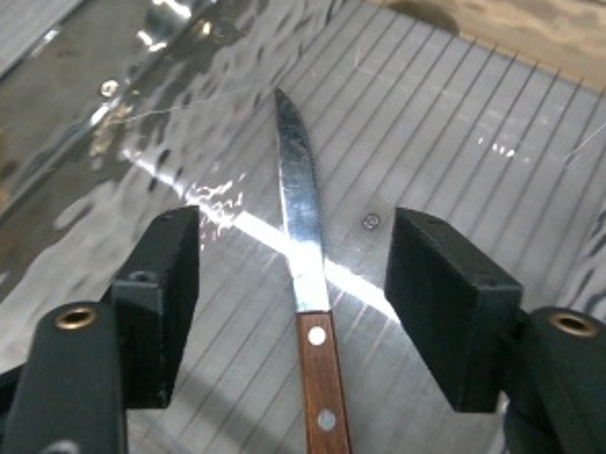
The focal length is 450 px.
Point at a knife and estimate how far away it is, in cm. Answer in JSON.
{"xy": [327, 379], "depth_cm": 15.5}
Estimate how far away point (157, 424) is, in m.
0.163
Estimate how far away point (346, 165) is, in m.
0.199
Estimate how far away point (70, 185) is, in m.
0.131
